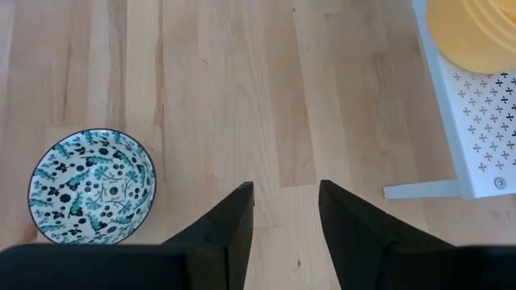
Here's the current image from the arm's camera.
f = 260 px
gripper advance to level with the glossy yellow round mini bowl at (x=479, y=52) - 4.3 inches
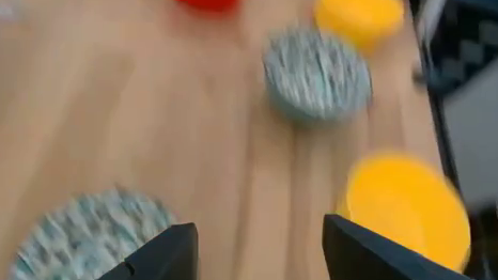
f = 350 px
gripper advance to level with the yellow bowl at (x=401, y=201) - 8.7 inches
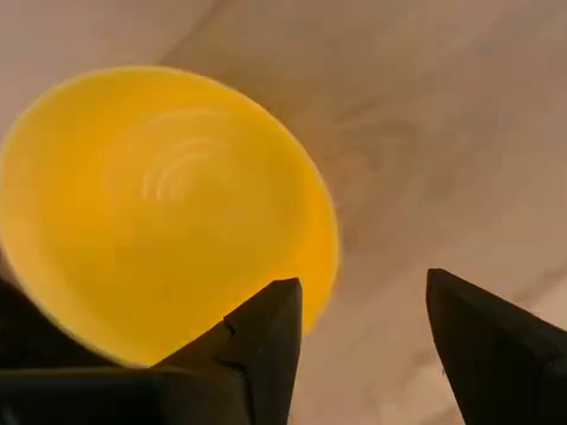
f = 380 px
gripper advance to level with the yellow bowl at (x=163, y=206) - 2.6 inches
